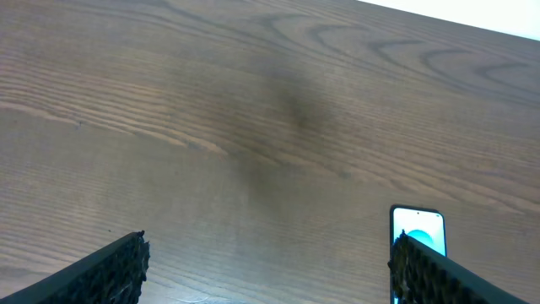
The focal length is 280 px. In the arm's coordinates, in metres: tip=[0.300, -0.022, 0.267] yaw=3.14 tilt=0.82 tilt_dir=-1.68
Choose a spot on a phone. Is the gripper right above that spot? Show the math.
Phone: pixel (420, 220)
Spot straight below the gripper: (246, 252)
Error right in the picture ≈ 0.239 m
Error up in the picture ≈ 0.042 m
Picture right, in the arm's axes = (cos(yaw), sin(yaw)) = (cos(3.14), sin(3.14)) = (-1.000, 0.002)
Picture up, in the arm's axes = (-sin(yaw), cos(yaw)) = (-0.002, -1.000)
Move = error right · picture right + error up · picture up = 0.239 · (-1.000, 0.002) + 0.042 · (-0.002, -1.000) = (-0.239, -0.042) m
New position = tip + move = (0.300, -0.022) + (-0.239, -0.042) = (0.061, -0.064) m
Distance to move = √((-0.239)² + (-0.042)²) = 0.243 m
Lined up (within 0.02 m)? 0.243 ≥ 0.02, so no
